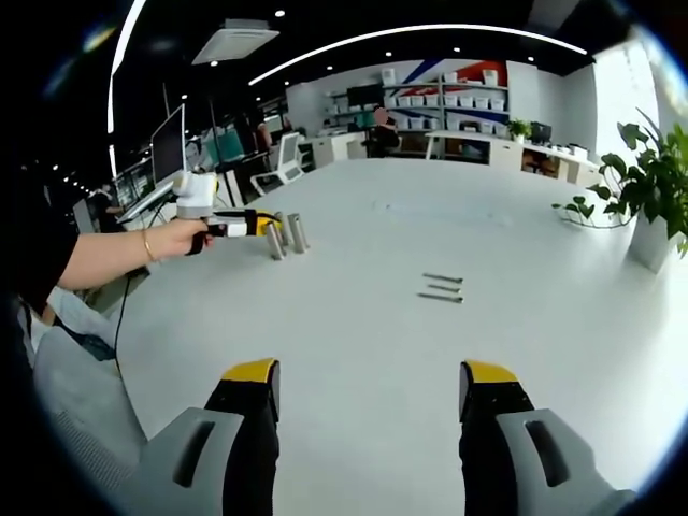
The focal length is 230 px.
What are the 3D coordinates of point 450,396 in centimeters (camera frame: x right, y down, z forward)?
(7.6, 11.2, 15.4)

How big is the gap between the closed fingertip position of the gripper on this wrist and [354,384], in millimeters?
69

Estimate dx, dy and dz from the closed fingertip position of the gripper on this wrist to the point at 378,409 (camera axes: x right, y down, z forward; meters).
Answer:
(0.012, 0.057, 0.030)

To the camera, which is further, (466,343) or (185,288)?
(185,288)

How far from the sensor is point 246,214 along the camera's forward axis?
34.7 cm

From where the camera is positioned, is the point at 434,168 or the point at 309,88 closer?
the point at 434,168

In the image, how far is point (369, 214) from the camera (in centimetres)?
46.2

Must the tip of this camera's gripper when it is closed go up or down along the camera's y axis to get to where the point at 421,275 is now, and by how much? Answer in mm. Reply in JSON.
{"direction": "up", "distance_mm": 44}

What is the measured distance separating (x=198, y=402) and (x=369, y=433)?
0.17 meters

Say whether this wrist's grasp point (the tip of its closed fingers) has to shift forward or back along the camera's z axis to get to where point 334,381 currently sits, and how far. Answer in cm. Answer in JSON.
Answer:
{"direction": "forward", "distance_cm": 5.6}

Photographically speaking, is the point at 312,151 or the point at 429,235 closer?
the point at 429,235

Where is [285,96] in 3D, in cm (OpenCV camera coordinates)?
(-213.8, -482.3, 508.6)

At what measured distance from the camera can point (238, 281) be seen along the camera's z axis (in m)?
0.32

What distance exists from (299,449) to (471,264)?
0.30 m

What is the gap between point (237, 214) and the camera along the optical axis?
343 millimetres

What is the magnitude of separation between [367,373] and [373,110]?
4500 millimetres

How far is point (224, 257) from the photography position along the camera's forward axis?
39.4 cm

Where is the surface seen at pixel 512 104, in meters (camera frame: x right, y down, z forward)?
(3.271, -3.346, 3.125)

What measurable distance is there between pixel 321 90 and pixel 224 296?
6674 mm

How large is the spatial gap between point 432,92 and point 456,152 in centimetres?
161.4

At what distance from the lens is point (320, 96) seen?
5.00m

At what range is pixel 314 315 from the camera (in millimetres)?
251

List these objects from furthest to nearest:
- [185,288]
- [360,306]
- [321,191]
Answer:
[321,191] > [185,288] > [360,306]

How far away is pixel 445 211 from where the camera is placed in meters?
0.44

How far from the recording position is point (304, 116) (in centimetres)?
541.0

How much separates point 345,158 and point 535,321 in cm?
390.5

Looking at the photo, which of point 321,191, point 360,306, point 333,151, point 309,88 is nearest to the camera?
point 360,306
